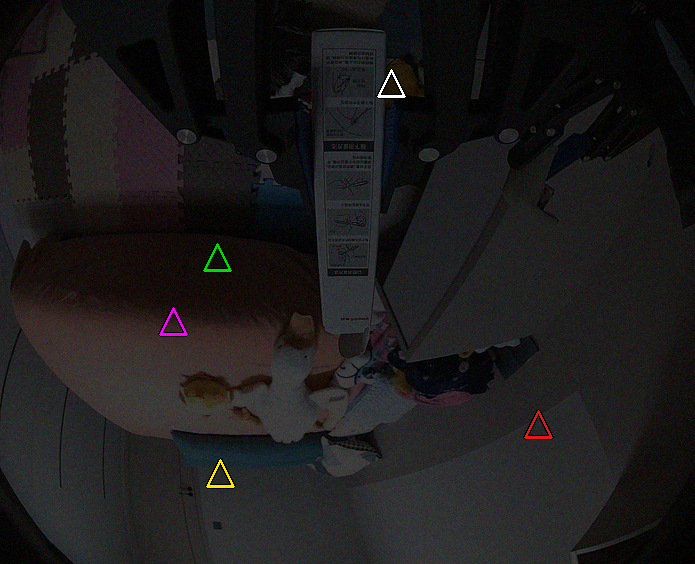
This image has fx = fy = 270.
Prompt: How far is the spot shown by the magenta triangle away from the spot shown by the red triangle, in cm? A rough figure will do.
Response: roughly 116 cm

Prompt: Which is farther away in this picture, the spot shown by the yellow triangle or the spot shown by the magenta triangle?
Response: The spot shown by the yellow triangle, I'd say.

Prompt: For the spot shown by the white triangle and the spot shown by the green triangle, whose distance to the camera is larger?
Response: The spot shown by the green triangle sits farther back.

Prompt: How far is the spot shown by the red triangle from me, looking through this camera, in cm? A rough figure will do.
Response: Depth: 55 cm.

